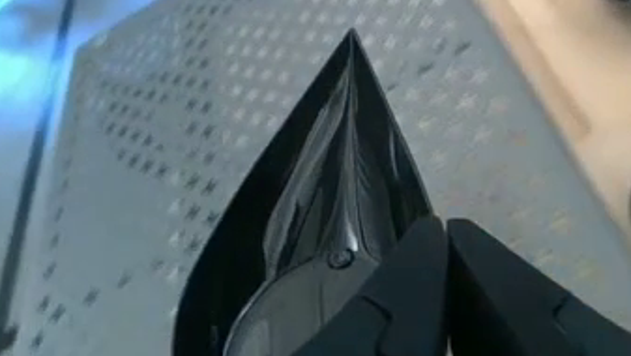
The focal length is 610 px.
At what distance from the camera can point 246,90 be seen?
10.47 inches

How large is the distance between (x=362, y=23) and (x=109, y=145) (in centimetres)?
13.4

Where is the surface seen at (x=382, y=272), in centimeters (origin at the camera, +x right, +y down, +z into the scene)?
(0.9, 1.3, 8.3)

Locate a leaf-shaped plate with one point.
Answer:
(322, 197)

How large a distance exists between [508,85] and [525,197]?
44 mm

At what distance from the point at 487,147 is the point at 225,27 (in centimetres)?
17.0

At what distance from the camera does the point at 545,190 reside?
0.538 ft

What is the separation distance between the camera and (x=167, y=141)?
276 millimetres

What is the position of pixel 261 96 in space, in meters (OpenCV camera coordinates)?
(-0.022, -0.034, 0.258)

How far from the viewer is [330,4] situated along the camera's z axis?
27.0 cm

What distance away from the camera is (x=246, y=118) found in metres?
0.255

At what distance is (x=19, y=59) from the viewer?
3.048 meters

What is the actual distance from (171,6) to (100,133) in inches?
3.45

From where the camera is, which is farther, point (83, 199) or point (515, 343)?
point (83, 199)

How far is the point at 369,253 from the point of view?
10.7cm

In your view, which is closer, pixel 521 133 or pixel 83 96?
pixel 521 133

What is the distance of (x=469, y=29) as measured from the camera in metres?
0.215

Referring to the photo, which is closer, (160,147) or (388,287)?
(388,287)
